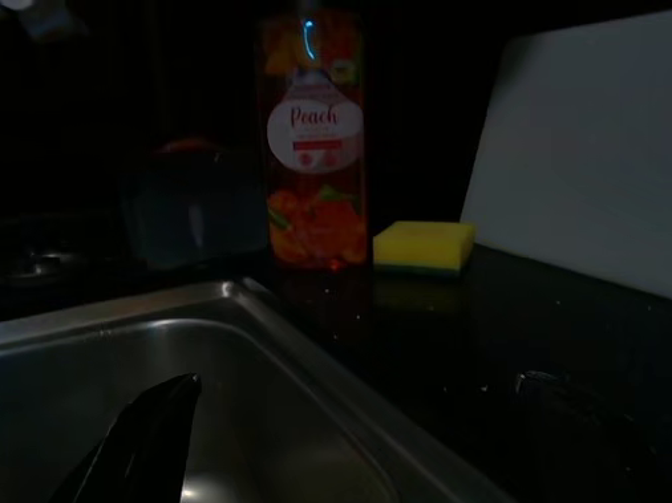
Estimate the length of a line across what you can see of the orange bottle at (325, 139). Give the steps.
Physical size ~ 7.9 cm
Endpoints: (263, 141), (363, 139)
Size in pixels = sqrt((363 - 263)**2 + (141 - 139)**2) = 100 px
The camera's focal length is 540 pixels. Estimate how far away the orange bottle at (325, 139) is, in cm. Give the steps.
Distance = focal length * physical size / size in pixels = 540 * 7.9 / 100 = 42.7 cm
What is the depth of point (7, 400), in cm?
43.1
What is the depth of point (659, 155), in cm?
38.8
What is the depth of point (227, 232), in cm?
51.8
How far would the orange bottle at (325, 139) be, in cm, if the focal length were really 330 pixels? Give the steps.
Distance = focal length * physical size / size in pixels = 330 * 7.9 / 100 = 26.1 cm
